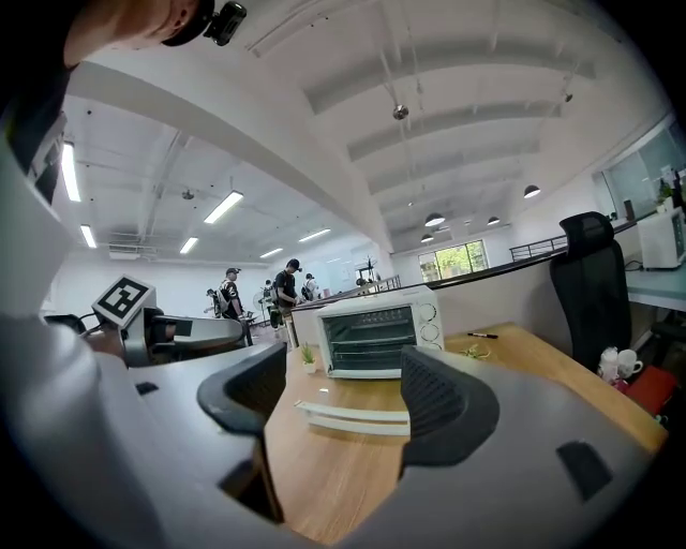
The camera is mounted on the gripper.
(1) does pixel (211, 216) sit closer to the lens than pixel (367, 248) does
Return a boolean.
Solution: True
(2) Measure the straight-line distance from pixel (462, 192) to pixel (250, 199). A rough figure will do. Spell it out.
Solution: Twenty feet
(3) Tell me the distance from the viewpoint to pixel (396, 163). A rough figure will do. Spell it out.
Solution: Ten feet
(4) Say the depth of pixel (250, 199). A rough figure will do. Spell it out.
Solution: Eleven feet
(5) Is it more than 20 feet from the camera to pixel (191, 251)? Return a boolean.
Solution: False
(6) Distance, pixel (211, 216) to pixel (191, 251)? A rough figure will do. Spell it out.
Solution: Nine feet
